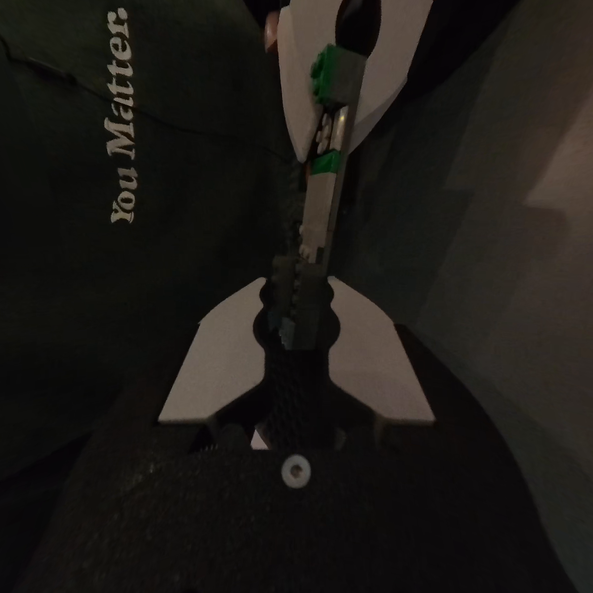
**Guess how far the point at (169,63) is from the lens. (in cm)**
18 cm

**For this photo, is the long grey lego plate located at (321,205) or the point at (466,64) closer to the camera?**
The long grey lego plate located at (321,205)

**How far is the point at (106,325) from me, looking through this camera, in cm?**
20 cm

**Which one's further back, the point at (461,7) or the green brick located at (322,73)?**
The point at (461,7)

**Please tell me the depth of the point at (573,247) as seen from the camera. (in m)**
0.09 m

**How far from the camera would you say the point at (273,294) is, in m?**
0.13 m

